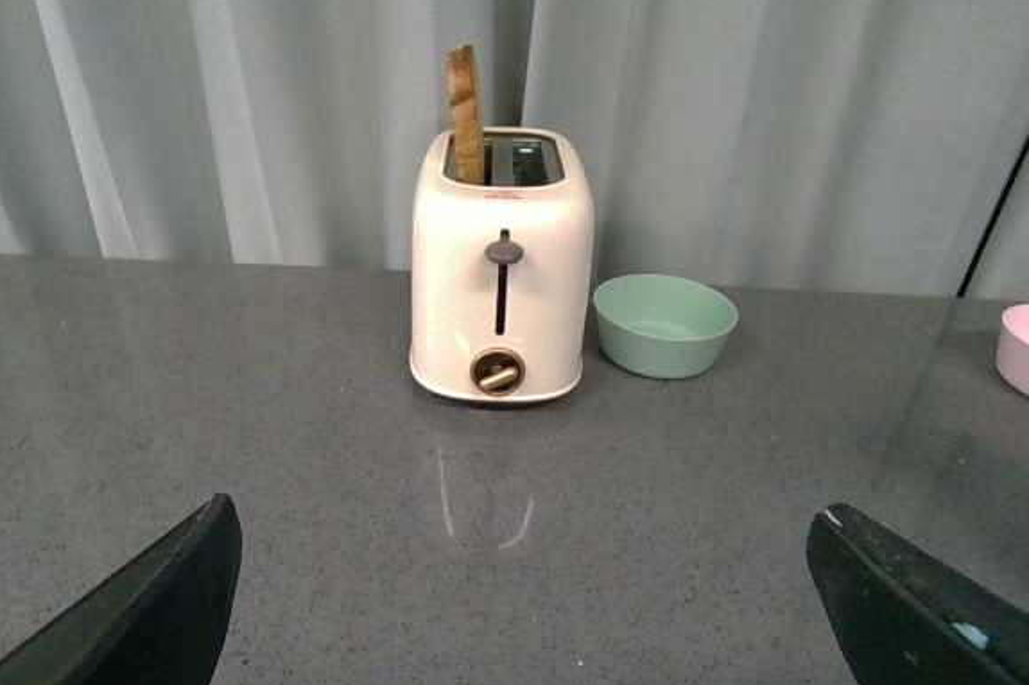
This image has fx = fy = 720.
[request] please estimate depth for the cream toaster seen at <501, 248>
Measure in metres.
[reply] 0.464 metres
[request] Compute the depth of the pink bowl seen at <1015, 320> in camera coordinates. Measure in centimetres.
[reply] 61.1 centimetres
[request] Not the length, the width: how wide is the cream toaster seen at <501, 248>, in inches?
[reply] 5.0 inches
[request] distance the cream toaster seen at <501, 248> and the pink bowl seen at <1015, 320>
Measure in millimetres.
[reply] 478 millimetres
